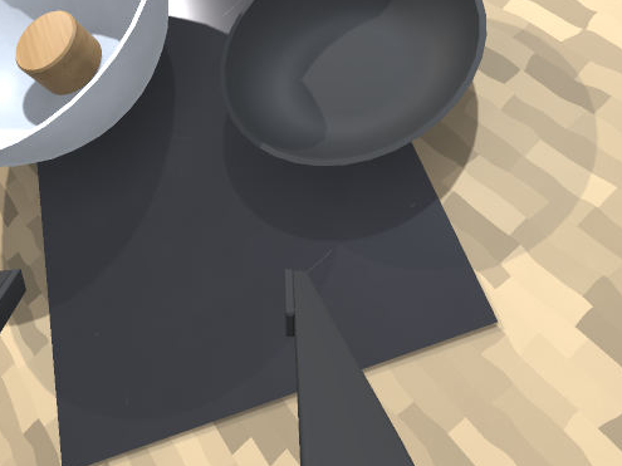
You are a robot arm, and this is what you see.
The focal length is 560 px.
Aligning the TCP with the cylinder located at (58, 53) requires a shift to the left.
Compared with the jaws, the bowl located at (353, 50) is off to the right.
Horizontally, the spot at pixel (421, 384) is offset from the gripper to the right.
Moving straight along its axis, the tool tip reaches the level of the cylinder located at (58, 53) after 0.219 meters.
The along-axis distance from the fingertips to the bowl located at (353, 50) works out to 0.179 meters.
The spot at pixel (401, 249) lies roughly 0.139 meters from the fingertips.
